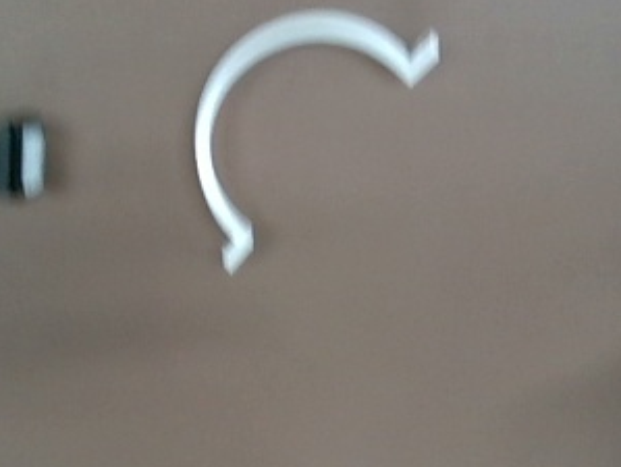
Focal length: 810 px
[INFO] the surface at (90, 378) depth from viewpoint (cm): 59.0
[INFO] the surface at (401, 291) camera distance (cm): 57.6
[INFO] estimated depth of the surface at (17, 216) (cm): 55.6
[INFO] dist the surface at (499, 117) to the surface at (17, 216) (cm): 33.5
